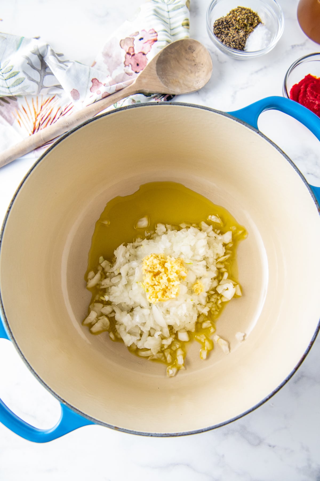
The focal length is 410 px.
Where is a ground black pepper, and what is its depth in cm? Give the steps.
Position in the image: (236, 27)
Opposite edges: (219, 40), (255, 12)
Apparent span = sqrt((255 - 219)^2 + (40 - 12)^2) = 46 px
True span: about 3.6 cm
Depth = focal length * true span / apparent span = 410 * 3.6 / 46 = 32.1 cm
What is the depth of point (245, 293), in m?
0.330
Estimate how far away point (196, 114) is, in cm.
28.2
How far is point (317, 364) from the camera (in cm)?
31.8
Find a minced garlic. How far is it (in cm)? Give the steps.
Position in the image: (162, 276)
Opposite edges: (158, 301), (166, 255)
Apparent span = sqrt((166 - 158)^2 + (301 - 255)^2) = 47 px
True span: about 3.4 cm
Depth = focal length * true span / apparent span = 410 * 3.4 / 47 = 29.7 cm
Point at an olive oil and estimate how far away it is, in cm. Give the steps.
Position in the image: (170, 213)
Opposite edges: (129, 196), (219, 313)
Apparent span = sqrt((219 - 129)^2 + (313 - 196)^2) = 148 px
True span: about 12.1 cm
Depth = focal length * true span / apparent span = 410 * 12.1 / 148 = 33.5 cm
